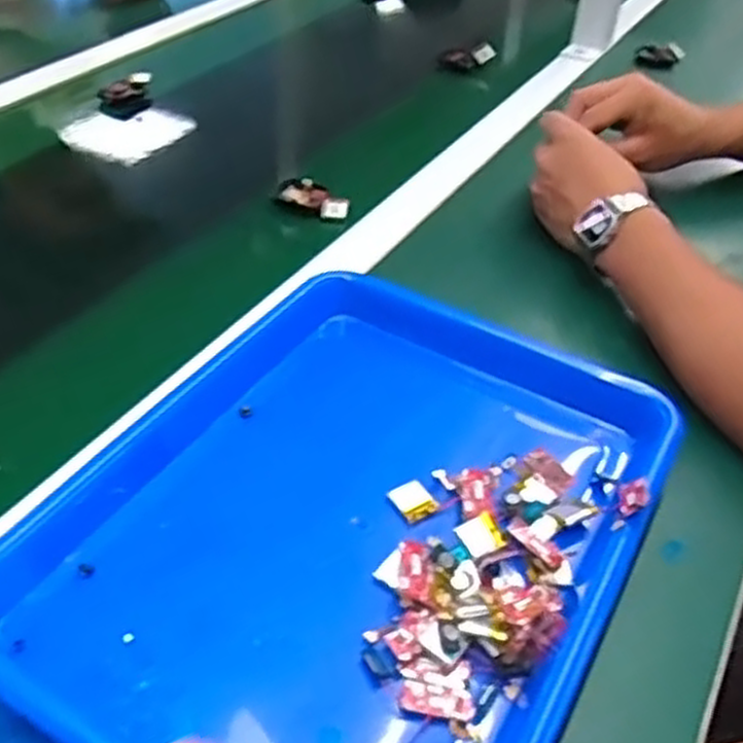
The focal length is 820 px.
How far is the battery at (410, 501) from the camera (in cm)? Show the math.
Edge pixels: (400, 485), (426, 518)
Real size ≈ 2.2 cm
Apparent size = √((426 − 400)² + (518 − 485)²) = 42 px
Distance from the camera = focal length × real size ÷ apparent size = 820 × 2.2 ÷ 42 = 43.0 cm
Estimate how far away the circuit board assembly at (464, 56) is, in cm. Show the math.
Edge pixels: (442, 65), (496, 51)
Real size ≈ 6.4 cm
Apparent size = √((496 − 442)² + (65 − 51)²) = 56 px
Distance from the camera = focal length × real size ÷ apparent size = 820 × 6.4 ÷ 56 = 93.7 cm
